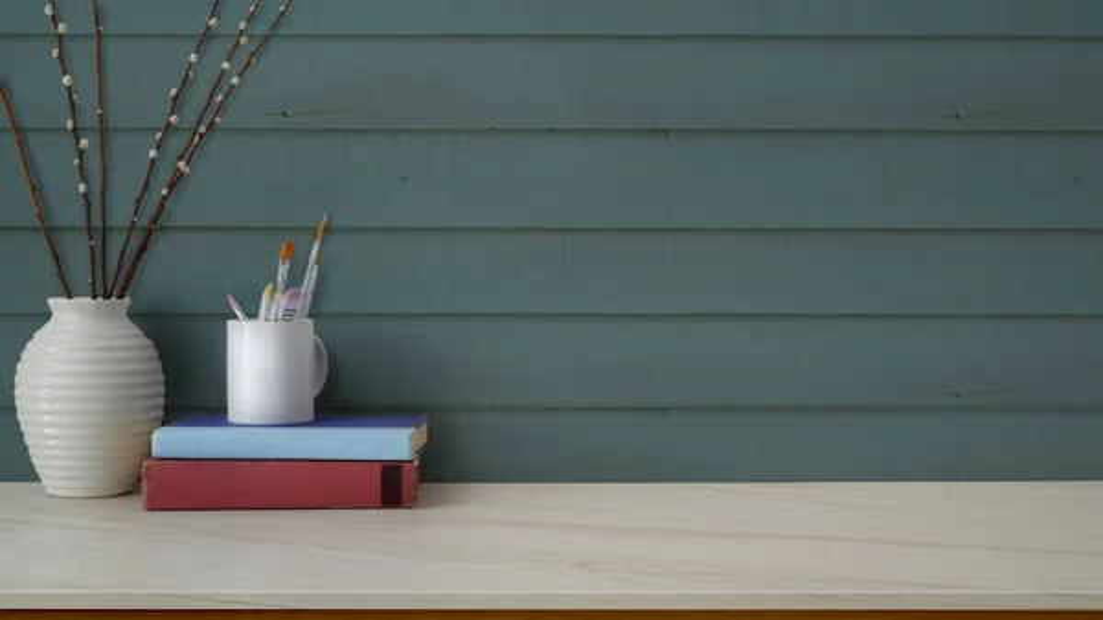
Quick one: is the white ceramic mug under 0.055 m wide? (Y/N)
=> N
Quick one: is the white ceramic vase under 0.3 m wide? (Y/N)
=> Y
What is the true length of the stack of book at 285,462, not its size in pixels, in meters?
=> 0.24
